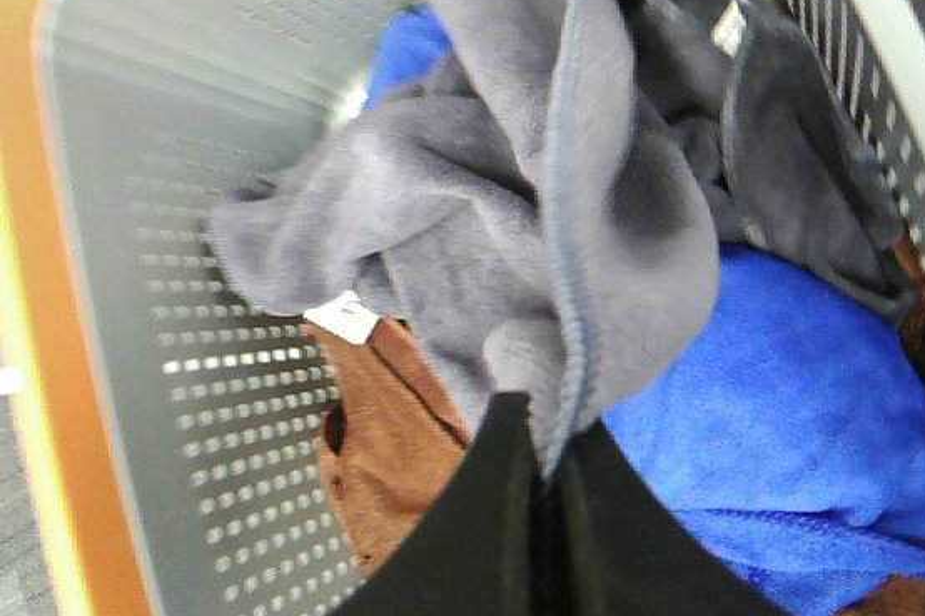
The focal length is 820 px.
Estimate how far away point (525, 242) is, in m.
0.290
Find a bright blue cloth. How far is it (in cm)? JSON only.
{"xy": [792, 438], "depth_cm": 28.9}
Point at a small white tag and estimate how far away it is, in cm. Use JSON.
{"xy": [343, 316], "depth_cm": 33.7}
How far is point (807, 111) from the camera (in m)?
0.298
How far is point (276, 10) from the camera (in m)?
0.368
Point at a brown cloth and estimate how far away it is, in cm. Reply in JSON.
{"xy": [394, 438], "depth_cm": 34.6}
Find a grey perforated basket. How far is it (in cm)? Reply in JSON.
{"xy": [212, 20], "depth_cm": 35.5}
